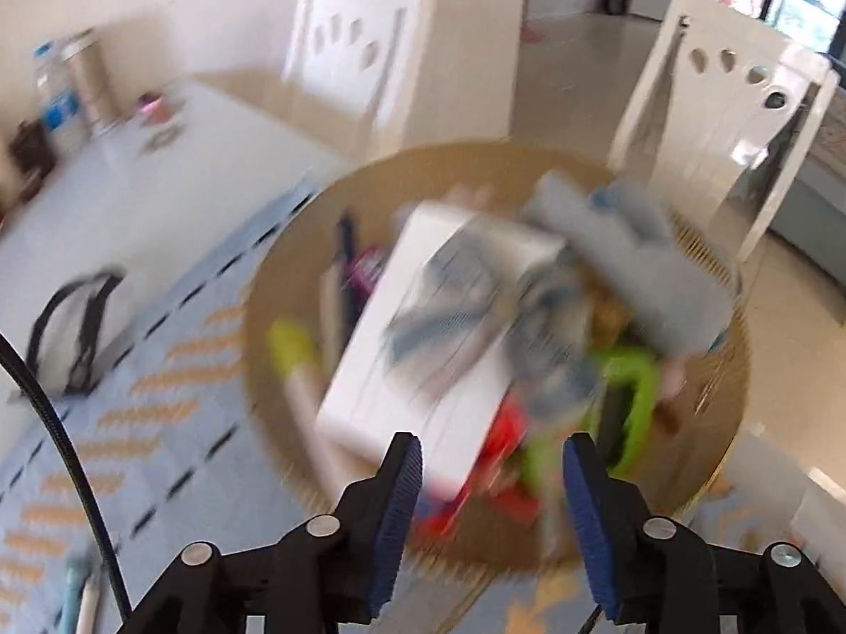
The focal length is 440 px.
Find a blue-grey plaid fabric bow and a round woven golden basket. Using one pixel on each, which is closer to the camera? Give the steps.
Blue-grey plaid fabric bow: pixel (436, 341), depth ≈ 15.9 cm
Round woven golden basket: pixel (683, 456), depth ≈ 19.3 cm
Compare the depths: 15.9 < 19.3
Closer: blue-grey plaid fabric bow
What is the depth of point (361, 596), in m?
0.06
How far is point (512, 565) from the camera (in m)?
0.15
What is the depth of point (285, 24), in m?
0.68
